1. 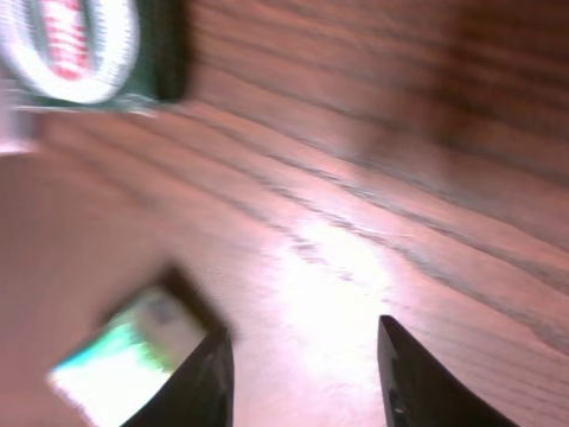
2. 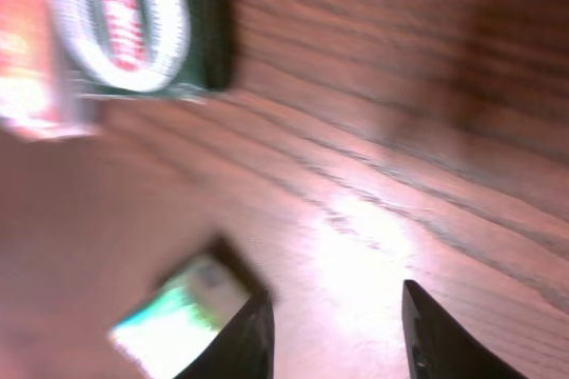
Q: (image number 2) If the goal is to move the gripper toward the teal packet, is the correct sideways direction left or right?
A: left
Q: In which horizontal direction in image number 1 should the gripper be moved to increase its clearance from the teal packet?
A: right
